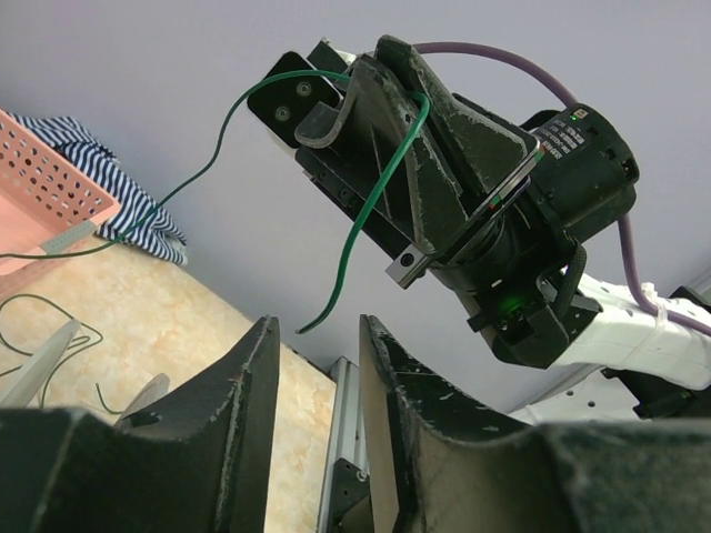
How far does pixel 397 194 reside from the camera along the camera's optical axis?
0.19 m

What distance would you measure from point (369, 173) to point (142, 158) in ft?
1.94

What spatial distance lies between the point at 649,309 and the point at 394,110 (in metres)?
0.32

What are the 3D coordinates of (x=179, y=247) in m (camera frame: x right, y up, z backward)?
(-0.274, 0.030, -0.728)

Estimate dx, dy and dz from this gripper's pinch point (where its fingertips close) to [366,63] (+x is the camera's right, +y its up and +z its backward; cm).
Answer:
(1.4, 7.3, 2.1)

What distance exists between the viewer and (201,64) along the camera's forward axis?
2.107 ft

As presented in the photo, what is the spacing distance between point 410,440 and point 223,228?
27.72 inches

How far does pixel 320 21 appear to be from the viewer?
2.032 feet

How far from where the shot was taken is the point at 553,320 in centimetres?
29.8

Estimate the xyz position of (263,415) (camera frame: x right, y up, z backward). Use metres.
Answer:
(-0.020, -0.033, -0.105)

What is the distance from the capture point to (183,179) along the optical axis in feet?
2.31

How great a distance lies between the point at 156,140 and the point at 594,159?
0.61 meters

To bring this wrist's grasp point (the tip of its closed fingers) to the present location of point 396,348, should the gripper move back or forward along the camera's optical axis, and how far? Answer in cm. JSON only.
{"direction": "back", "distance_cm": 3.2}

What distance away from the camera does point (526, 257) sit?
11.86 inches

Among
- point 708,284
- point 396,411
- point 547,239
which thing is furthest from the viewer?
point 708,284

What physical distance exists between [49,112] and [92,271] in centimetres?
29.5

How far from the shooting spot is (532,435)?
36 mm

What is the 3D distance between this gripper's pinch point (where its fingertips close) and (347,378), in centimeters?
65.0

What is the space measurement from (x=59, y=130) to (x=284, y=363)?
0.46 m

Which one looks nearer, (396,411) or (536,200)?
(396,411)

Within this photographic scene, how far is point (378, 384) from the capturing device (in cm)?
9.9

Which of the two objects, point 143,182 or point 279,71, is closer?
point 279,71

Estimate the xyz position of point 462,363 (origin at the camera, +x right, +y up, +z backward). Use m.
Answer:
(0.176, -0.162, -0.813)

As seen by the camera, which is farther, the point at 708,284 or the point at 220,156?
the point at 708,284

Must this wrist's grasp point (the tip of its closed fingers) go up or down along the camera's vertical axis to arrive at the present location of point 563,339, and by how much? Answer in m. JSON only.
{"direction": "down", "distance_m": 0.026}

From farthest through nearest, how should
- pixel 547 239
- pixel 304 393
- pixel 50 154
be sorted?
pixel 304 393, pixel 50 154, pixel 547 239

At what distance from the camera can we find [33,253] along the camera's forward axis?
1.319ft
